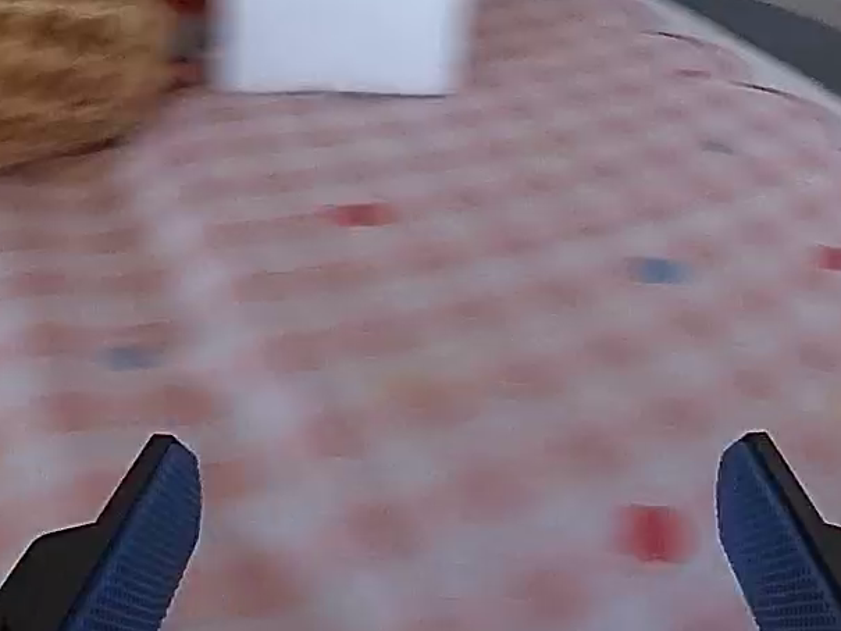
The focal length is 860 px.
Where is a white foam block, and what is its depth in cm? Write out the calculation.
Location: (309, 7)
Edge pixels: (213, 8), (473, 12)
Size in pixels = √((473 - 213)² + (12 - 8)²) = 260 px
True size ≈ 11.0 cm
Depth = focal length · true size / size in pixels = 860 · 11.0 / 260 = 36.4 cm
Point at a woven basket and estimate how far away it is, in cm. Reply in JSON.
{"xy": [24, 57], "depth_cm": 26.6}
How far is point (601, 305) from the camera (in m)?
0.265
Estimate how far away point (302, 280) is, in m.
0.255
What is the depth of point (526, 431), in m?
0.218
